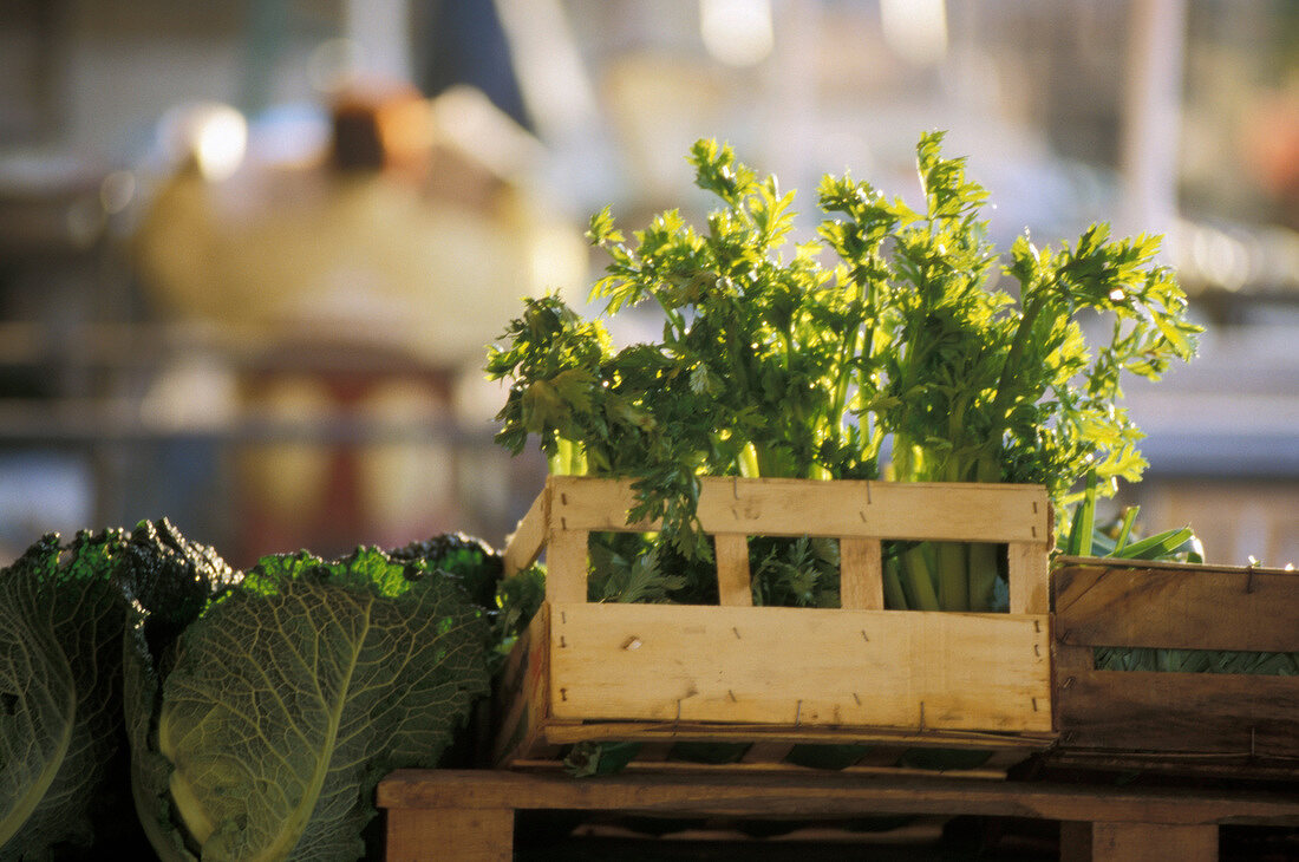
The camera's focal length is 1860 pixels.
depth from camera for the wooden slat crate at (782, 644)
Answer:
1.23 metres
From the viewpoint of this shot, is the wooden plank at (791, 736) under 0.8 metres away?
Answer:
no
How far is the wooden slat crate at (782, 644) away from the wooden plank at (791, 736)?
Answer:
0.06 metres
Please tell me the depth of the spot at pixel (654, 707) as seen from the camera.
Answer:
1.21 metres
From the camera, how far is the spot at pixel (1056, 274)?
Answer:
1.27 metres
